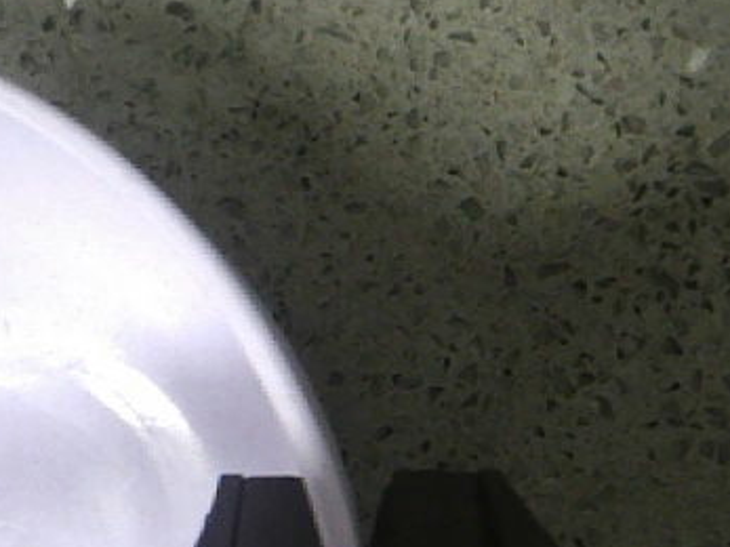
Q1. Does the surface at (240, 240) sit beyond the 0.24 metres mark from the camera? Answer in JSON.
A1. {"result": false}

Q2. Estimate depth: the surface at (377, 421). (Unit: metres) A rough figure will do. Answer in JSON.
A2. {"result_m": 0.15}

Q3. Let me check the distance from the surface at (331, 116) to the surface at (240, 240). (Unit: metres) A rough figure will do. Answer in JSON.
A3. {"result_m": 0.02}

Q4. Depth reading at the surface at (394, 175)? (Unit: metres) A rough figure will do. Answer in JSON.
A4. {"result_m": 0.15}

Q5. Let me know the depth of the surface at (331, 116). (Unit: metres) A rough figure will do. Answer in JSON.
A5. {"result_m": 0.16}

Q6. what is distance between the surface at (670, 516) and the surface at (646, 49)
(Unit: metres) A rough figure will do. Answer in JSON.
A6. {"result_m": 0.06}

Q7. What's the distance from my viewpoint to the surface at (11, 489)? (Unit: metres) A rough figure will do. Answer in JSON.
A7. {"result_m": 0.15}

Q8. What is the depth value of the surface at (670, 516)? (Unit: metres) A rough figure will do. Answer in JSON.
A8. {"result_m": 0.15}

